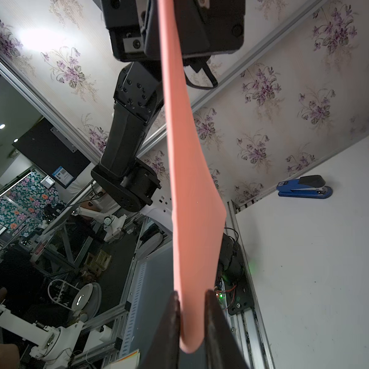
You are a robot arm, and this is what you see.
Measure how far point (x=350, y=135) and the sheet at pixel (x=191, y=192) are from each other.
(1) 49 cm
(2) 151 cm
(3) 86 cm
(3)

Which is farther away in this picture, point (x=347, y=24) or the sheet at pixel (x=191, y=192)?
(1) the sheet at pixel (x=191, y=192)
(2) point (x=347, y=24)
(2)

Work out how far point (x=6, y=52) is from the camera's viewpoint.
(1) 131 cm
(2) 62 cm
(2)

What's the distance to point (x=246, y=162) from the camera position?
(1) 78 cm
(2) 205 cm
(3) 48 cm
(4) 127 cm
(1)

Please determine whether point (x=60, y=27) is closer to the camera than point (x=256, y=186).
(1) Yes
(2) No
(1)

I need to know which of point (x=334, y=16) and point (x=350, y=135) is farther from the camera.
(1) point (x=350, y=135)
(2) point (x=334, y=16)
(1)

